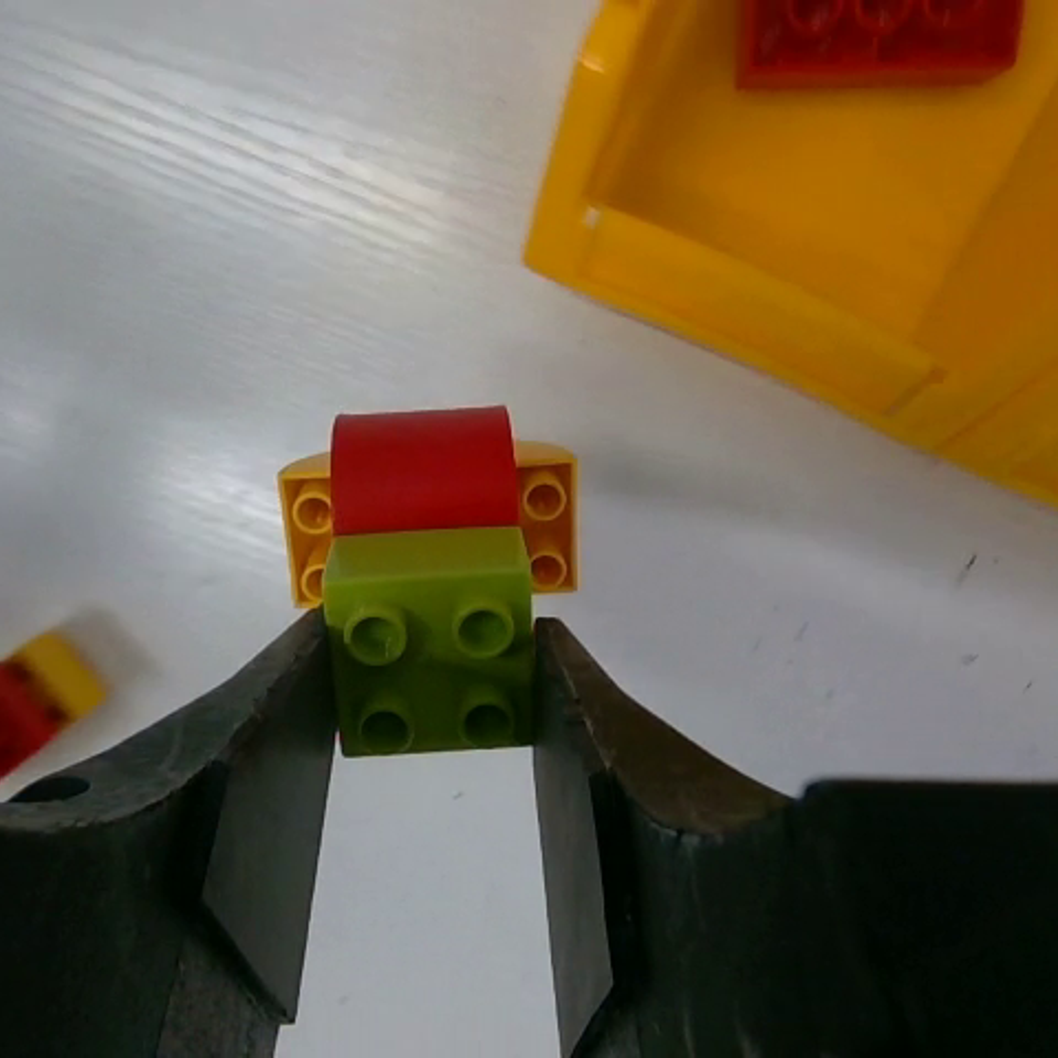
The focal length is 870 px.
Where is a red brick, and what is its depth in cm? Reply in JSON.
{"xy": [871, 36], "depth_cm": 20.3}
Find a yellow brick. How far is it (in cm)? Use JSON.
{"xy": [311, 530], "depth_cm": 16.7}
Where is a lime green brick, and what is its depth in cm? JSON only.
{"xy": [435, 640], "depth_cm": 13.3}
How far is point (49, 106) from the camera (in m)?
0.255
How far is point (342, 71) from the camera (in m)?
0.242
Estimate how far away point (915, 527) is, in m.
0.253
